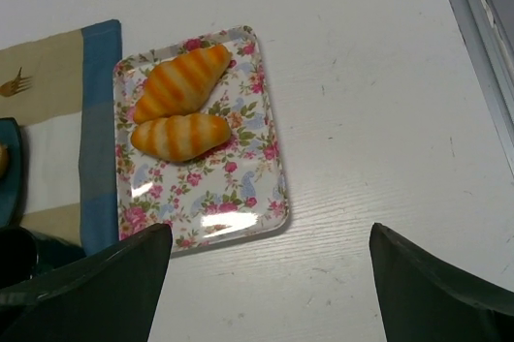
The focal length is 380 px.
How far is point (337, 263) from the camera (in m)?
0.426
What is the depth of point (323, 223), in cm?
44.2
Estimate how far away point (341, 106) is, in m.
0.482
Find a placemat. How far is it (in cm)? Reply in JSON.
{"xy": [64, 113], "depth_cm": 54.7}
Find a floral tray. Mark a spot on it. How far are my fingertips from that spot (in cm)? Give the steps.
Where the fingertips would meet: pixel (269, 234), depth ≈ 14.9 cm
Floral tray: pixel (225, 195), depth ≈ 47.0 cm
Ahead = object depth - fingertip depth = 47.0 - 14.9 = 32.1 cm
Right of the fingertips ≈ -6.8 cm
Down from the fingertips ≈ -1.2 cm
Straight-line distance = √(ahead² + right² + down²) = √(32.1² + (-6.8)² + (-1.2)²) = 32.8 cm
